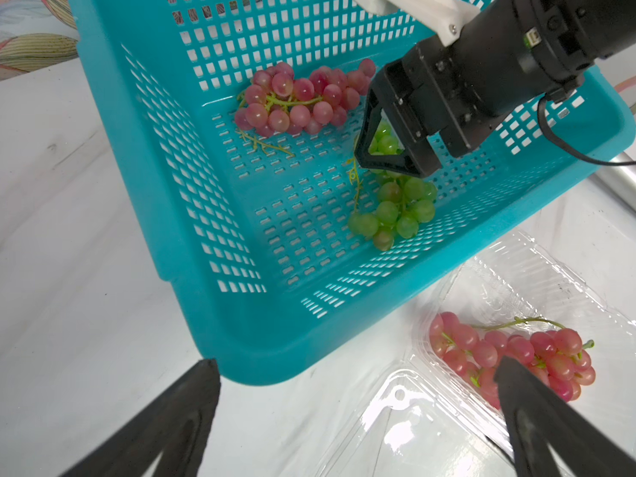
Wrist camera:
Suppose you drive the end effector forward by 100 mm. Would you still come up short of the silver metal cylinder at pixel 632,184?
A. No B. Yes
B

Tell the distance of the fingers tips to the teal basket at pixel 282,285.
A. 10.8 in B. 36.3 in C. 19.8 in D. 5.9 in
D

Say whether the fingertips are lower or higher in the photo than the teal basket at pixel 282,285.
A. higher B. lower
B

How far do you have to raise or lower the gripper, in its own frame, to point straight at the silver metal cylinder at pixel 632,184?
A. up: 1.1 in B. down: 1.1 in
B

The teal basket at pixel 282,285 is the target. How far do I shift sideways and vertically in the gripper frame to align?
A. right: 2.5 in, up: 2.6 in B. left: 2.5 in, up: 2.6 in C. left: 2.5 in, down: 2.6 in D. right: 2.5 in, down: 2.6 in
C

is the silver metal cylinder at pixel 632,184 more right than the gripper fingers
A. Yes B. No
A

